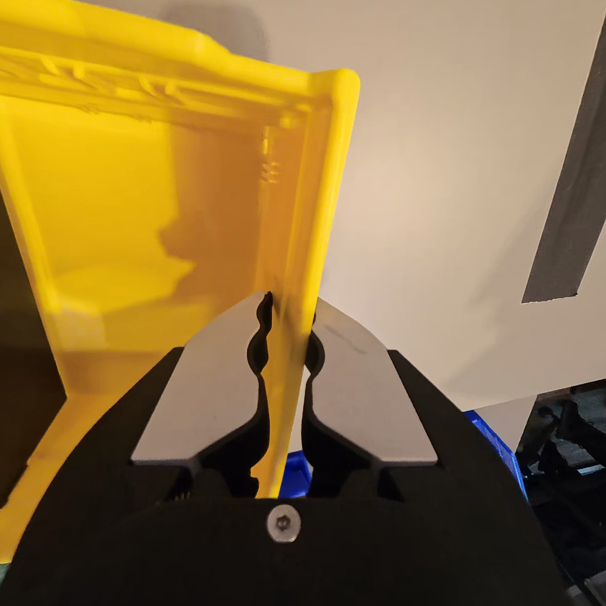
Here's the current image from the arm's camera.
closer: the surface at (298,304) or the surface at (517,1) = The surface at (298,304).
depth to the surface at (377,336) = 24.6 centimeters.
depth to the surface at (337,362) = 8.9 centimeters.
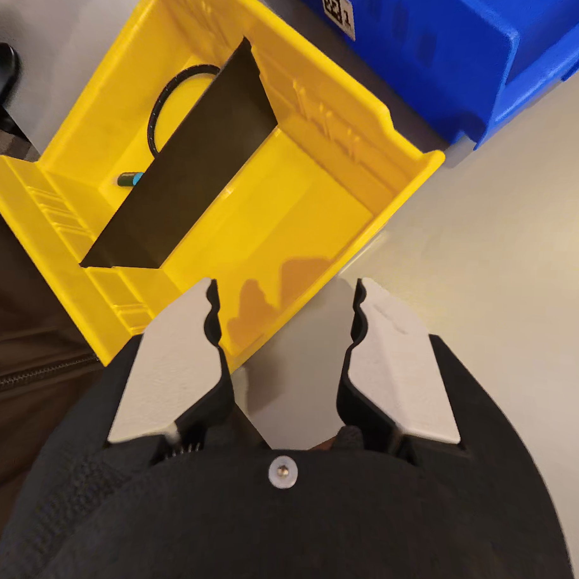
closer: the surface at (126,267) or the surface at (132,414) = The surface at (132,414).
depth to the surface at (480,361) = 19.8 centimeters.
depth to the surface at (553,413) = 18.5 centimeters.
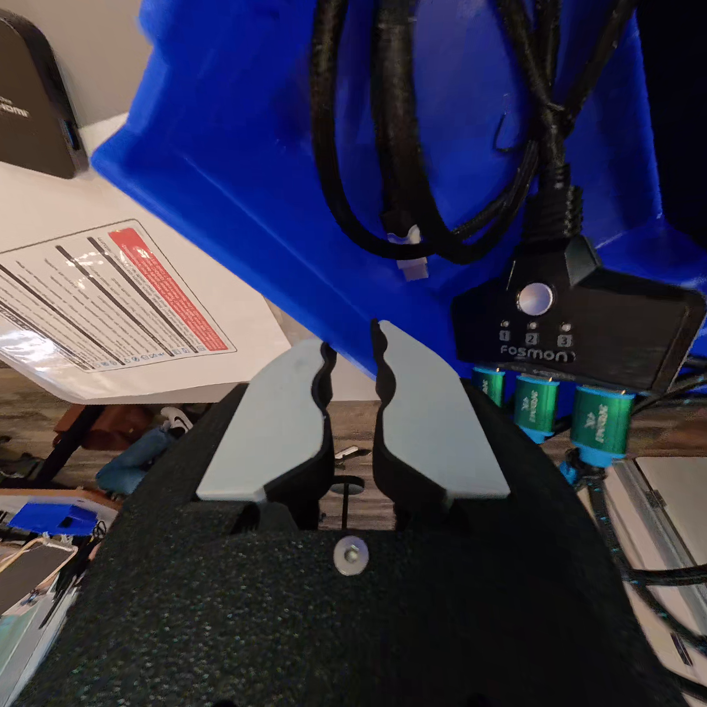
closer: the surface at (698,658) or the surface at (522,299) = The surface at (522,299).
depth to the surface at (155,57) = 7.2 centimeters.
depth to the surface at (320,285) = 12.9 centimeters.
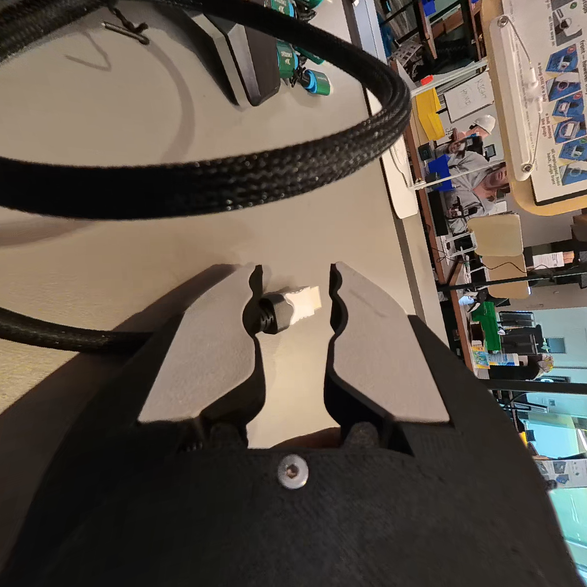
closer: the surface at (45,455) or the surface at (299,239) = The surface at (45,455).
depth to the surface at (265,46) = 15.3 centimeters.
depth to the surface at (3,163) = 4.6 centimeters.
